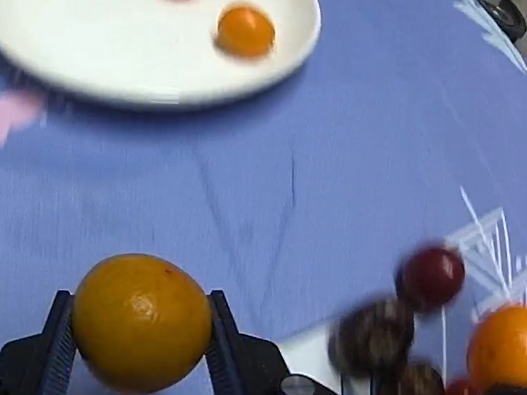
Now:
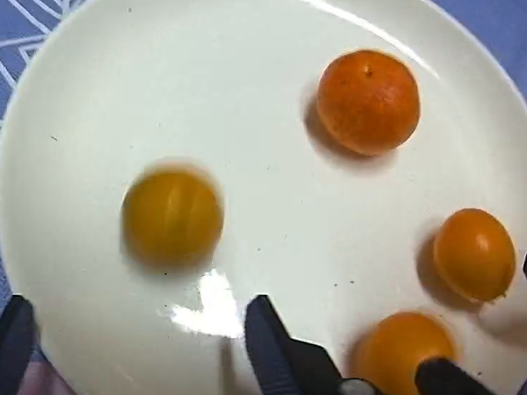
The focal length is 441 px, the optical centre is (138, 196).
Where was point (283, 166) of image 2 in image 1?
[133, 2]
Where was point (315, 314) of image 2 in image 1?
[154, 62]
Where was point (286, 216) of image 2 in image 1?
[136, 21]
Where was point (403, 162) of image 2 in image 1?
out of view
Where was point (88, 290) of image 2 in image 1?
[29, 47]
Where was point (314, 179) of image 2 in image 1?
[152, 7]
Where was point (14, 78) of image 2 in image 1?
out of view
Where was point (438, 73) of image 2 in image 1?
out of view
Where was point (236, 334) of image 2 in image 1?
[111, 65]
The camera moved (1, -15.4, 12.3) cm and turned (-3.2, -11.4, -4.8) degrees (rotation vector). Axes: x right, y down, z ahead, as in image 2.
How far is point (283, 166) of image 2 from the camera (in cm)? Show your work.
In image 1: (133, 2)
Lens distortion: too large to triangulate
Estimated depth ≈ 18.3 cm
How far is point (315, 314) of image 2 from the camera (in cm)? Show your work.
In image 1: (154, 62)
Lens distortion: too large to triangulate
Estimated depth ≈ 15.6 cm
